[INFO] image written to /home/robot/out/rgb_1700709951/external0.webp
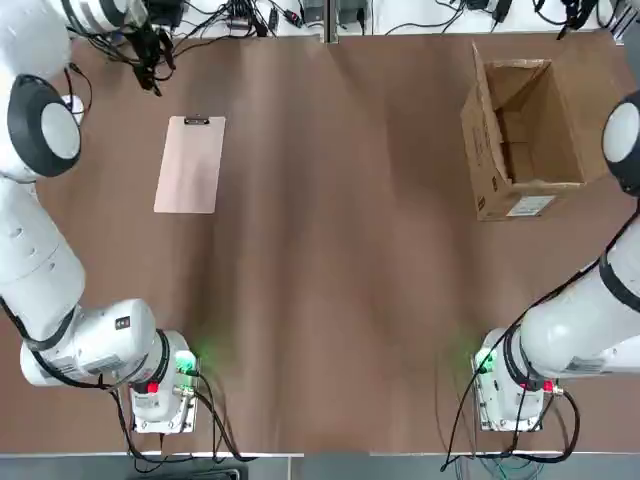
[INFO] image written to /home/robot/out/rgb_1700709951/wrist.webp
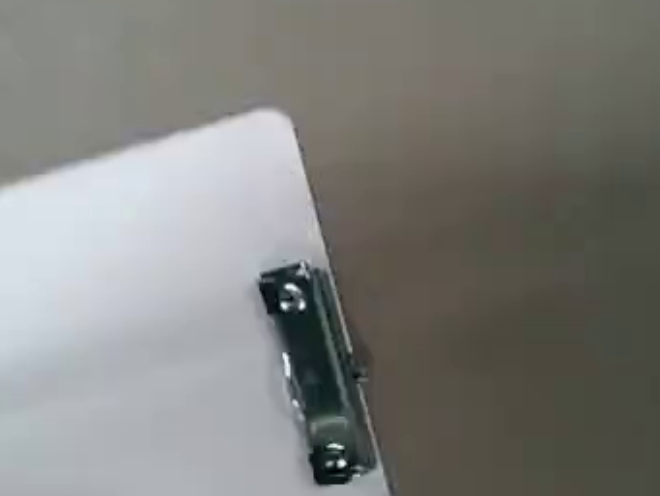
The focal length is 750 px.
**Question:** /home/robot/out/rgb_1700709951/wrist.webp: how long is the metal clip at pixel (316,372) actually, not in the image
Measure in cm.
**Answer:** Approx. 9.6 centimetres.

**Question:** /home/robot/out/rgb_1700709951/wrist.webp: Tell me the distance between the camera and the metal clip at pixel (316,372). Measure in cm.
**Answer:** Approx. 30.8 centimetres.

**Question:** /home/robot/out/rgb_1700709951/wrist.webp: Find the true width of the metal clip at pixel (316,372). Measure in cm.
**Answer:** Approx. 2.9 centimetres.

